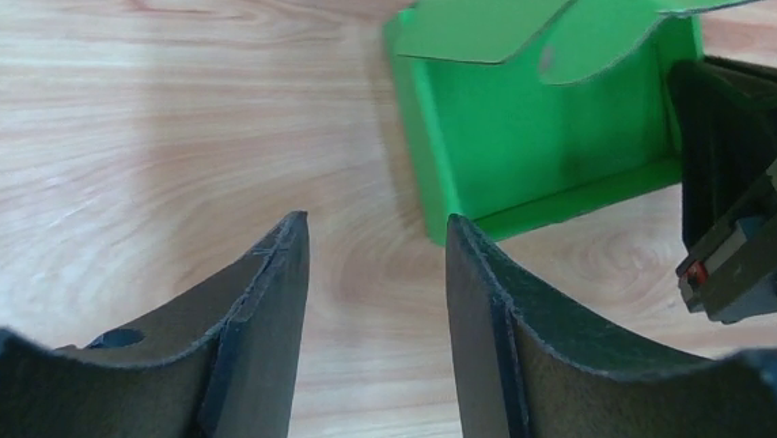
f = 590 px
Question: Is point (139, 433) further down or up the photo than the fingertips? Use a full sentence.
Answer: In the photo, point (139, 433) appears further down.

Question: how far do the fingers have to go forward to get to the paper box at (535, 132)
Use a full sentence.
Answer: Along the gripper's pointing direction, the paper box at (535, 132) lies ahead of the fingertips by 7.3 centimetres.

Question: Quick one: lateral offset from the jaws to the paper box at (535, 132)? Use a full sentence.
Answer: Seen from the wrist camera, the paper box at (535, 132) is offset from the fingertips by 6.2 centimetres to the right.

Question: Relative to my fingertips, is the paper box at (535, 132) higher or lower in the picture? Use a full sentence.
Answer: The paper box at (535, 132) is higher in the picture.

